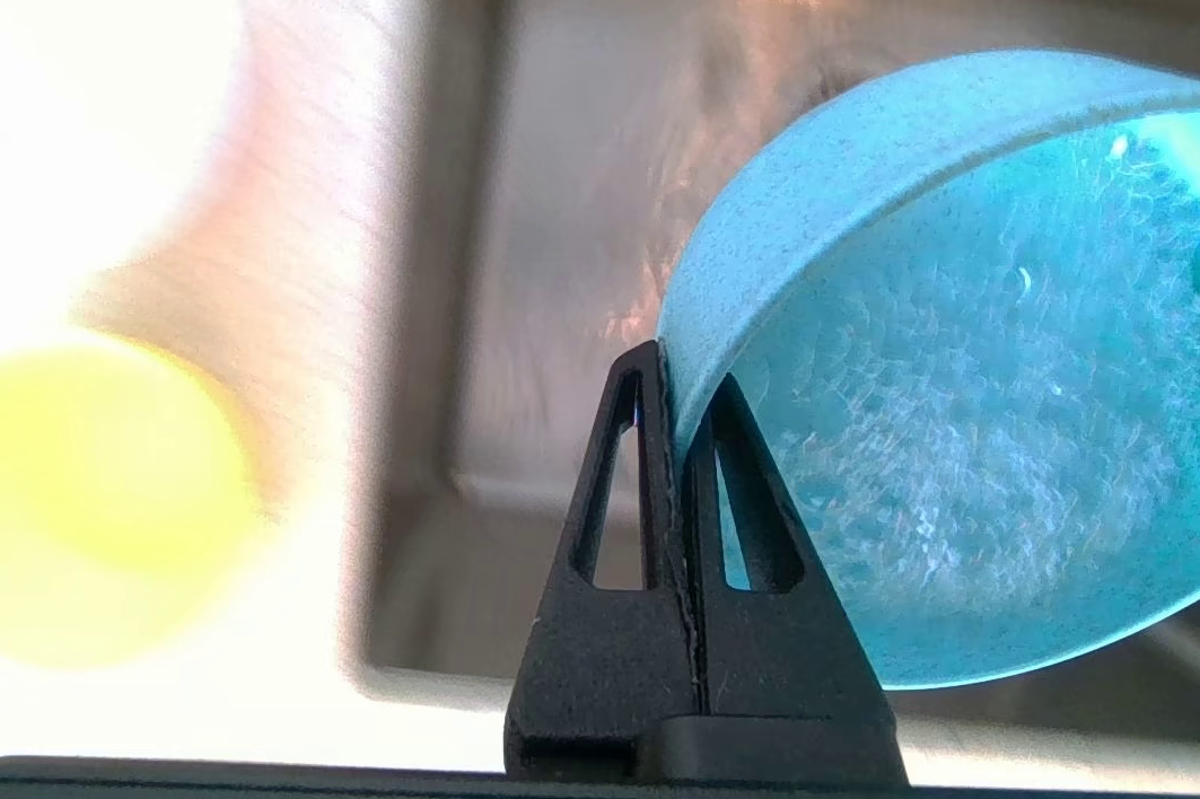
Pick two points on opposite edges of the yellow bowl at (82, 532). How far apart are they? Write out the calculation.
Actual span ~ 12.6 cm
Endpoints: (8, 352), (133, 655)
Apparent span = sqrt((133 - 8)**2 + (655 - 352)**2) = 328 px
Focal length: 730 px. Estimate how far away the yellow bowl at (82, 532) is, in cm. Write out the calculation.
Depth = focal length * actual span / apparent span = 730 * 12.6 / 328 = 28.0 cm
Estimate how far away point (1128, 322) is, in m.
0.145
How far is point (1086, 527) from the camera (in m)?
0.150
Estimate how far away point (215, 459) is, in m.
0.278
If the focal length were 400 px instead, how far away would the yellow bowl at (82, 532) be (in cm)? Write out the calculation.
Depth = focal length * actual span / apparent span = 400 * 12.6 / 328 = 15.4 cm
